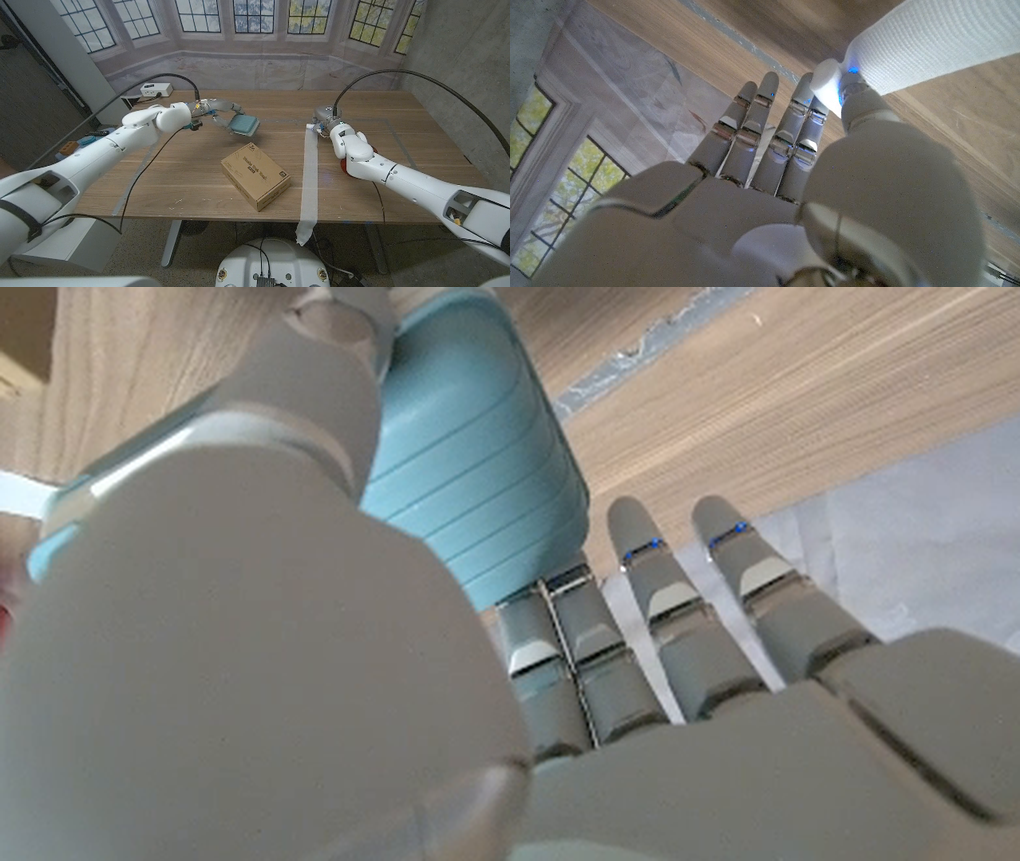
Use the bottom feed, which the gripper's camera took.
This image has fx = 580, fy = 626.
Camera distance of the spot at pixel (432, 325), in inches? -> 4.4 inches
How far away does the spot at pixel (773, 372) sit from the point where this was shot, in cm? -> 29.0 centimetres
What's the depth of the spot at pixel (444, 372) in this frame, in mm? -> 112 millimetres
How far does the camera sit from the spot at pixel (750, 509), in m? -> 0.471 metres
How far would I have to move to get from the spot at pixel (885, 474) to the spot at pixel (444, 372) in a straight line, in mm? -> 425 millimetres
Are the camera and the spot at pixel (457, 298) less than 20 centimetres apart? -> Yep
